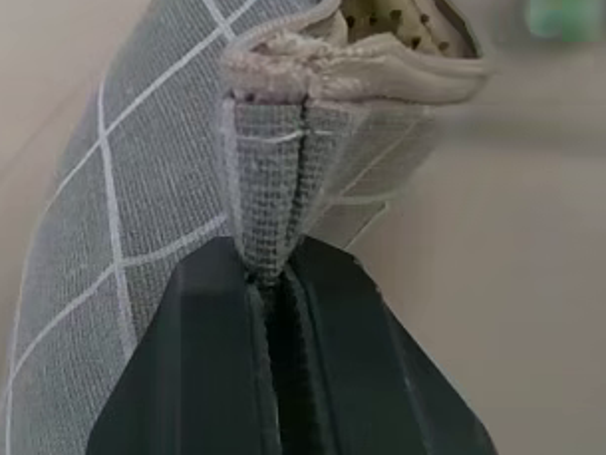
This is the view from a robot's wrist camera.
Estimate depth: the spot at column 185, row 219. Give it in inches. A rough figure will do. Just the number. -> 5
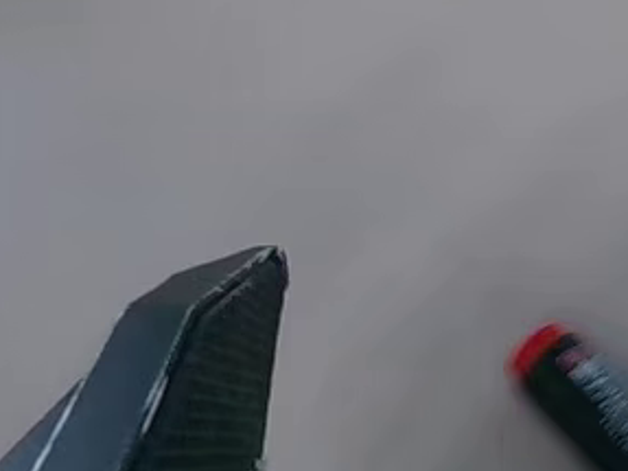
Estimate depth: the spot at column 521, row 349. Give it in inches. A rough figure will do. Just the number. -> 6
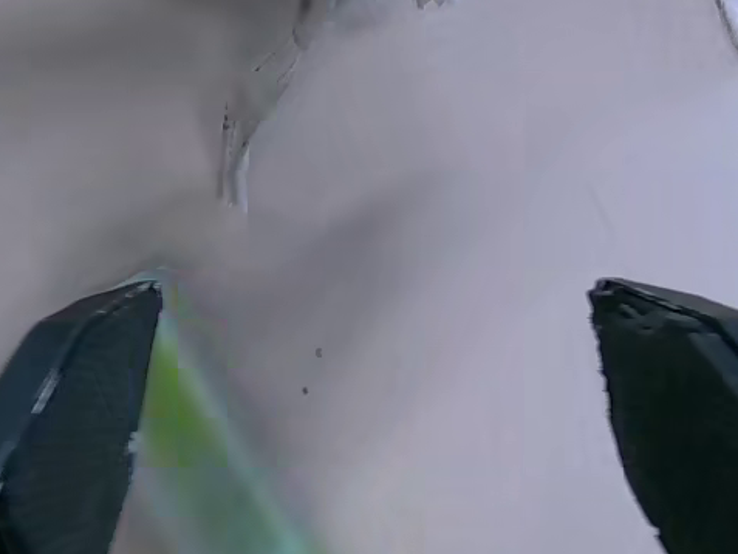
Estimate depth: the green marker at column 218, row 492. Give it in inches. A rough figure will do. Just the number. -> 5
